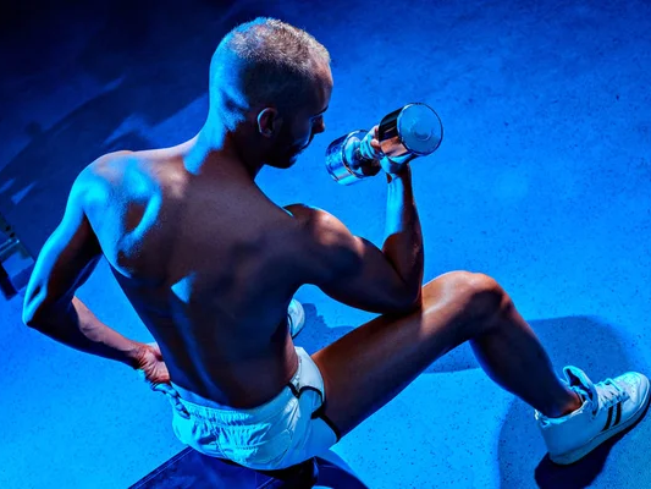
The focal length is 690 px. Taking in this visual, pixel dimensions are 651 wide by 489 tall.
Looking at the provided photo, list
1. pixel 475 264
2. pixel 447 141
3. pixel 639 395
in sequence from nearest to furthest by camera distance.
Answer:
pixel 639 395 → pixel 475 264 → pixel 447 141

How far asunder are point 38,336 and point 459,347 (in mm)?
1535

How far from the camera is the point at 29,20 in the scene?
13.9 feet

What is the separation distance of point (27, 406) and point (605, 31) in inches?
100

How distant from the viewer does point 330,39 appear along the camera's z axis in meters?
3.34

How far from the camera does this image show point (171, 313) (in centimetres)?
126

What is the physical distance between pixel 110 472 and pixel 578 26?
2.41 metres

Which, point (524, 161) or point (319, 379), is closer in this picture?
point (319, 379)

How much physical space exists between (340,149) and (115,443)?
1190 millimetres

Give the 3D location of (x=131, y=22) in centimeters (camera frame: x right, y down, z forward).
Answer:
(-110, -125, 390)

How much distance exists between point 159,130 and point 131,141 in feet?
0.46

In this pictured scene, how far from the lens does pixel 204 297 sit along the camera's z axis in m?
1.21

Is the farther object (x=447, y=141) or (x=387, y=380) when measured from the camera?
(x=447, y=141)

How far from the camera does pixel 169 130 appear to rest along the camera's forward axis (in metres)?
3.22

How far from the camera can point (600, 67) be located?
2.61m

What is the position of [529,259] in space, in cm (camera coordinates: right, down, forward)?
(63, 5, 212)

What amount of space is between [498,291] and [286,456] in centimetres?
56

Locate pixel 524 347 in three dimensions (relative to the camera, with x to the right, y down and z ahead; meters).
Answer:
(0.43, 0.23, 1.51)

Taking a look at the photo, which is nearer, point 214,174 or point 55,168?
point 214,174

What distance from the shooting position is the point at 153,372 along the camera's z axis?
1.60 m

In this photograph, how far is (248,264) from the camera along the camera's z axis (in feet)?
3.92

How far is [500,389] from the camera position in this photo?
1849 millimetres

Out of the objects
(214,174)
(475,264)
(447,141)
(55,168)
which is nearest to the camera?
(214,174)
